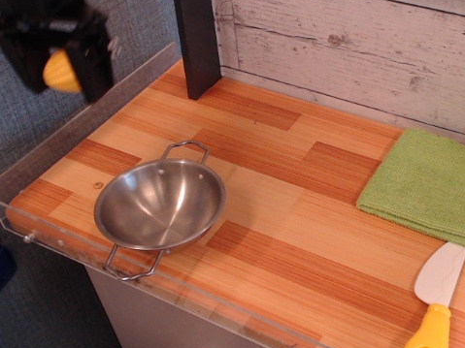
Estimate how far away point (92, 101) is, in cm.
40.9
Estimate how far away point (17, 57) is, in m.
0.406
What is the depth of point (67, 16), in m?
0.370
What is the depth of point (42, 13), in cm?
37.1
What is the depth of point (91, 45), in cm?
38.1
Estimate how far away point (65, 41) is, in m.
0.389
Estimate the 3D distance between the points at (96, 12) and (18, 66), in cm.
8.3
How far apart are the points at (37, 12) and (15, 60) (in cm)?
5.5
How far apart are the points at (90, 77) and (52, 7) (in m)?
0.048
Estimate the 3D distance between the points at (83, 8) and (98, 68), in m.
0.045
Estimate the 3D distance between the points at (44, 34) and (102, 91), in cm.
5.1
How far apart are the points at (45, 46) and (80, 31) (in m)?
0.039
